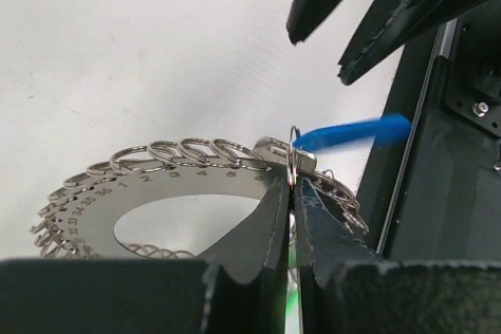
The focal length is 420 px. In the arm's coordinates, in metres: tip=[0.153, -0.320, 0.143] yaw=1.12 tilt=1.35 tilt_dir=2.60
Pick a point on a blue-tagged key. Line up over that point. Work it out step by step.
Blue-tagged key: at (318, 140)
Going straight down, the gripper lands at: (223, 250)
Error right in the image ≈ 0.010 m
Error up in the image ≈ 0.018 m
Image right, in the arm's axes = (cos(yaw), sin(yaw)) = (cos(1.12), sin(1.12)) = (0.436, 0.900)
Image up, in the arm's axes = (-sin(yaw), cos(yaw)) = (-0.900, 0.436)
Move = error right × image right + error up × image up = 0.010 × (0.436, 0.900) + 0.018 × (-0.900, 0.436) = (-0.012, 0.017) m
Goal = tip + move = (0.153, -0.320) + (-0.012, 0.017) = (0.141, -0.303) m
Distance to move = √((-0.012)² + 0.017²) = 0.021 m
Lined up before moving (within 0.02 m)? 0.021 ≥ 0.02, so no
